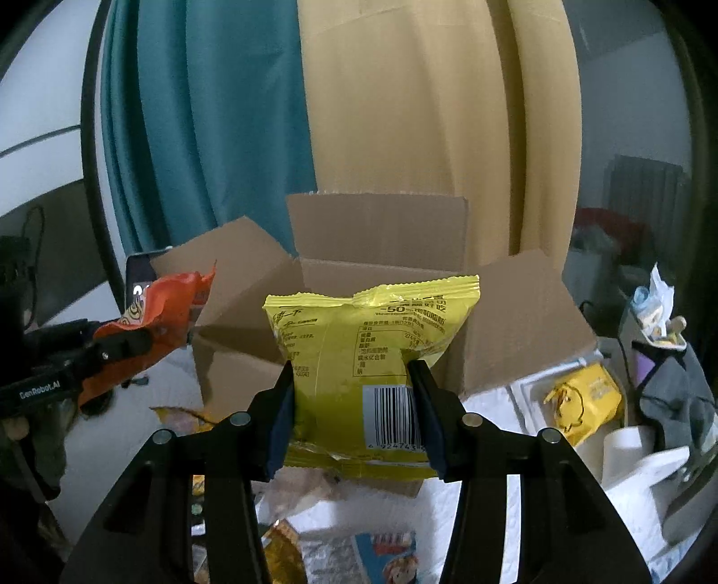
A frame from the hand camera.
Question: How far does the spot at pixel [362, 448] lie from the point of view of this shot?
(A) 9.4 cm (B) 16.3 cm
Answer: (A) 9.4 cm

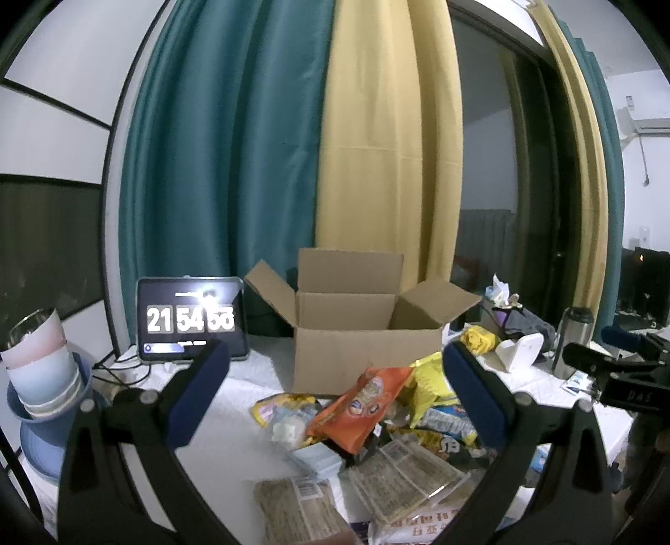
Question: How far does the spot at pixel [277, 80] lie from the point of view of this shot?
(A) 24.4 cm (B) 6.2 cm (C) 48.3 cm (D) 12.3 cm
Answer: (C) 48.3 cm

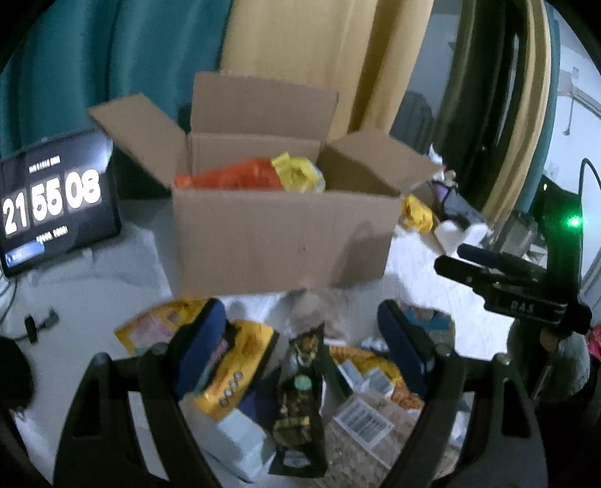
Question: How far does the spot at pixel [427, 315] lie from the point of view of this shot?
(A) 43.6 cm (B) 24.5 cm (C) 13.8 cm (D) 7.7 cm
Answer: (B) 24.5 cm

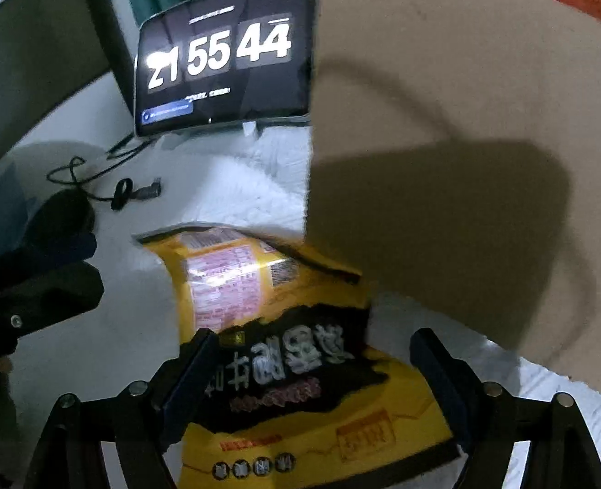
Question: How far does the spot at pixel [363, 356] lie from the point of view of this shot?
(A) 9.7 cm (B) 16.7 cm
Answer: (A) 9.7 cm

